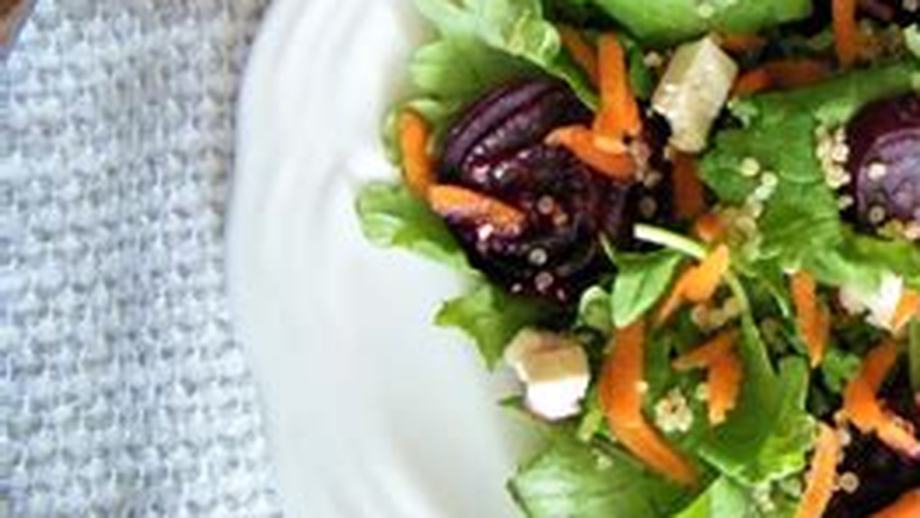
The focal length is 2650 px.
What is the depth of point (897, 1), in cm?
47.6
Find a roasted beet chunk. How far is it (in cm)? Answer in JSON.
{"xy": [533, 194], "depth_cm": 45.8}
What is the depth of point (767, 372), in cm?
44.9
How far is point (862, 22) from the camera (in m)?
0.473
